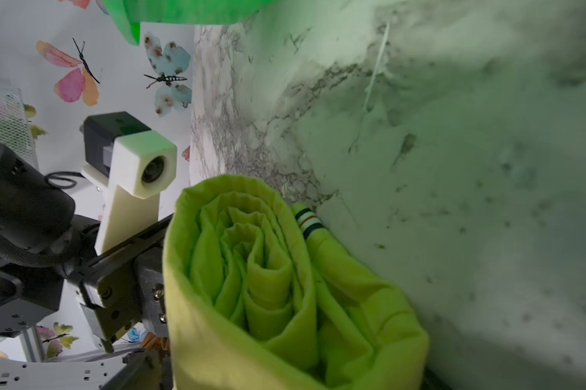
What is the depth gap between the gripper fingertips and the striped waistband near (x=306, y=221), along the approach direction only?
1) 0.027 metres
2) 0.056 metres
2
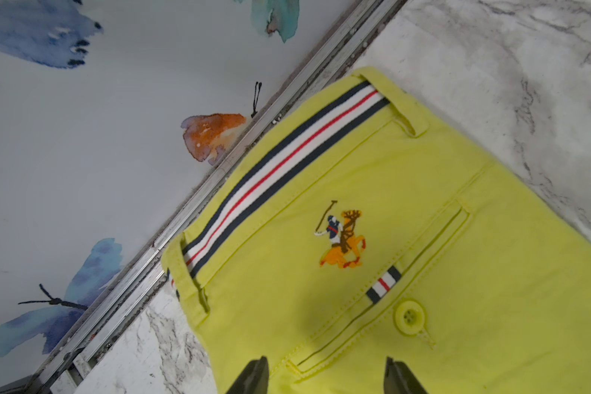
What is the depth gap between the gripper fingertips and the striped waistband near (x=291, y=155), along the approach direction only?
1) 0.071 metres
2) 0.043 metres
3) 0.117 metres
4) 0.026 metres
3
